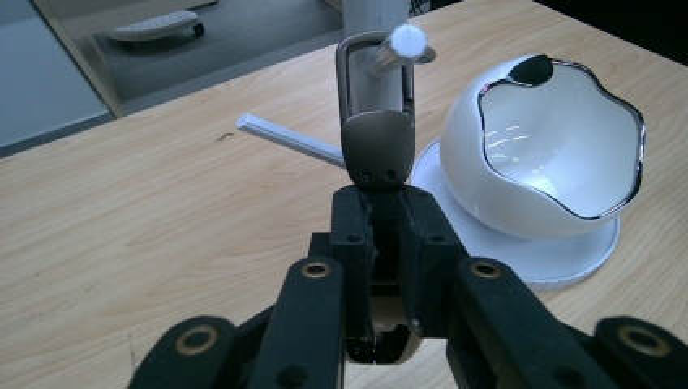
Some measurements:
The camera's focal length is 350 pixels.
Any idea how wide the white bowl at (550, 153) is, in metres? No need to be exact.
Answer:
Just about 0.12 metres.
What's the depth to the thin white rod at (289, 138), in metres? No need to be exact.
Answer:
Roughly 0.14 metres.
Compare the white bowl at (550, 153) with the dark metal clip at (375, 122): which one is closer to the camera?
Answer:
The dark metal clip, by the look of it.
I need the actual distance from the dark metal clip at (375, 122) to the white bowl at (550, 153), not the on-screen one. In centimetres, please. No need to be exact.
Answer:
About 25 centimetres.
